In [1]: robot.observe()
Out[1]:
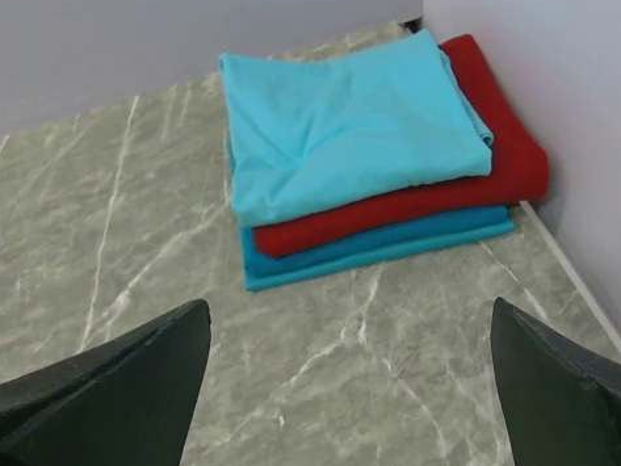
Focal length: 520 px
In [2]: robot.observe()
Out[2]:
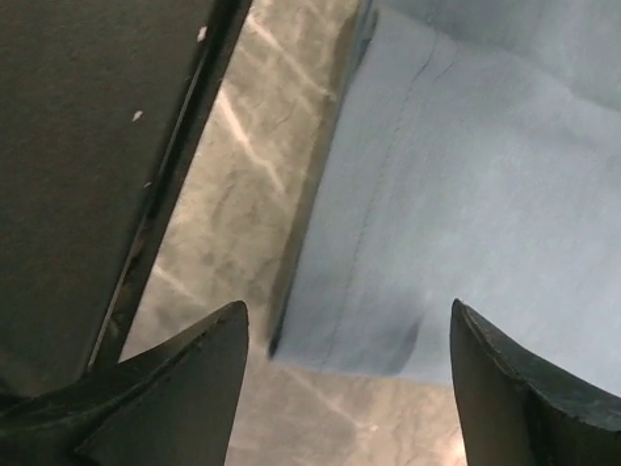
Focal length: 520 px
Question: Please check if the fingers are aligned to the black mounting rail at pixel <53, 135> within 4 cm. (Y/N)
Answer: N

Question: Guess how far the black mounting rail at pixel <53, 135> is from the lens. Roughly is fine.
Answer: 13 cm

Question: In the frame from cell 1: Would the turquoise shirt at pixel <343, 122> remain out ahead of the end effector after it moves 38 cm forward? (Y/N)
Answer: N

